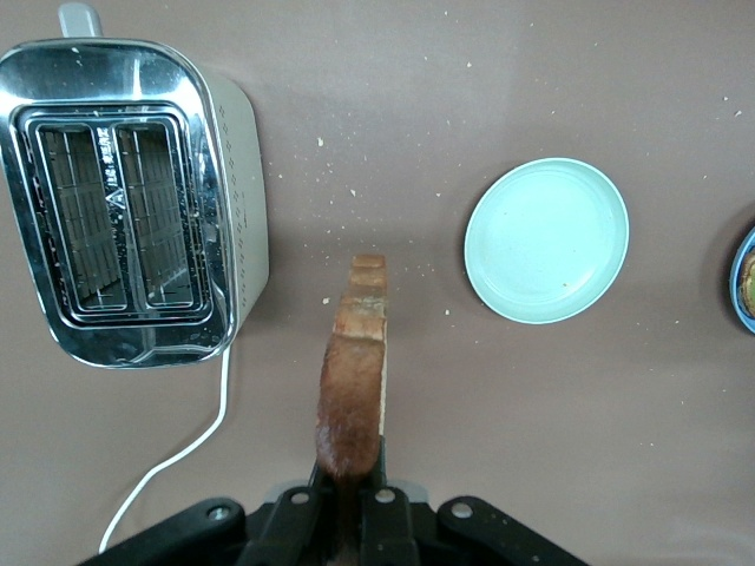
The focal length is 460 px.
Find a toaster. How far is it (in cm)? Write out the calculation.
Location: (132, 165)
Edges: (118, 39), (154, 366)
Size in the image = sqrt((154 - 118)^2 + (366 - 39)^2) = 329 px
True size ≈ 24.2 cm
Distance = focal length * true size / size in the image = 460 * 24.2 / 329 = 33.8 cm
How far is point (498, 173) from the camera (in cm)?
53.0
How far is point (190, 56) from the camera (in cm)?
47.2
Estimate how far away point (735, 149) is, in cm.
54.0
